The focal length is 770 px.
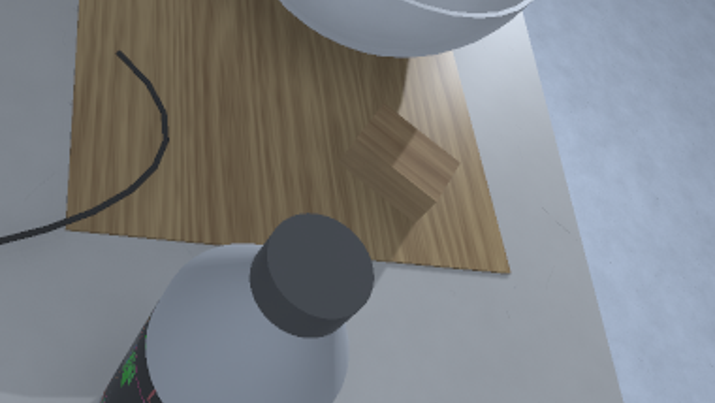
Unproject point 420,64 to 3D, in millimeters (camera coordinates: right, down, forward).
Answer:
(41, -89, 505)

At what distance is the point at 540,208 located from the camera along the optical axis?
1.601 ft

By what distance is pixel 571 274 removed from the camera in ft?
1.54

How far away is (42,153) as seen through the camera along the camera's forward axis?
13.80 inches

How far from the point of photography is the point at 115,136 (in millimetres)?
371

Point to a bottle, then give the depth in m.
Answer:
(232, 362), 0.205 m

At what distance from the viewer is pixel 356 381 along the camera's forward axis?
365 mm

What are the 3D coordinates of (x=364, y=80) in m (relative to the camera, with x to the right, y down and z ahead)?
(0.004, -0.074, 0.473)

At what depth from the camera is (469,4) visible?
50.8cm

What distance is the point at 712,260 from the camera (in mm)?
1587

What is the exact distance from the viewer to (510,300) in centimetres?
43.6
